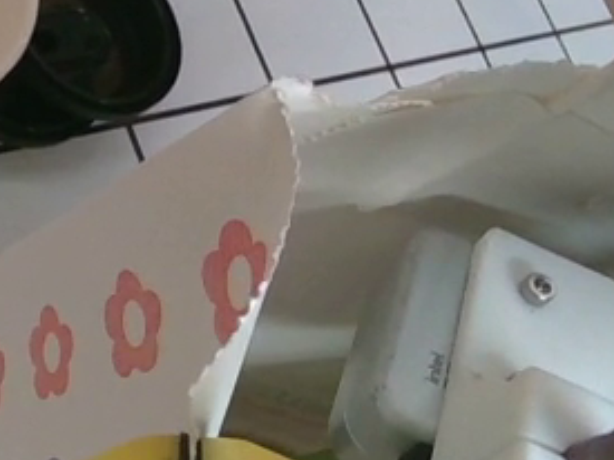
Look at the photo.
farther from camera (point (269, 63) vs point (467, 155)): point (269, 63)
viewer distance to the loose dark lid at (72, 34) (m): 0.38
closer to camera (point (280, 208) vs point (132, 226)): point (280, 208)
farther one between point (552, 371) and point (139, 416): point (552, 371)
